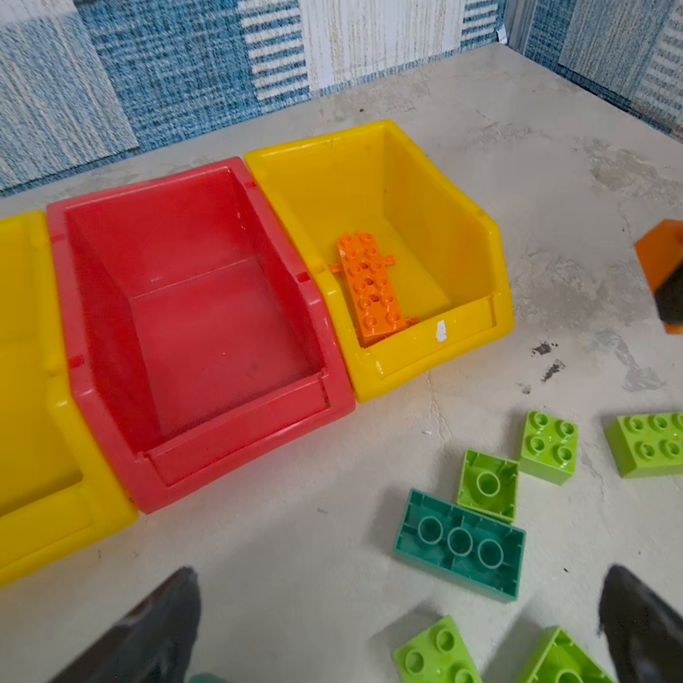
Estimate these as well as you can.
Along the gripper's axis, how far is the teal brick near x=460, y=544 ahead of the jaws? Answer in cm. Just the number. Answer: 8.8
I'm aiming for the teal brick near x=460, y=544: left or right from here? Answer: right
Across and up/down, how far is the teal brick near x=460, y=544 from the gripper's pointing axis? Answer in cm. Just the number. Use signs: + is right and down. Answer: (3.4, 9.5)
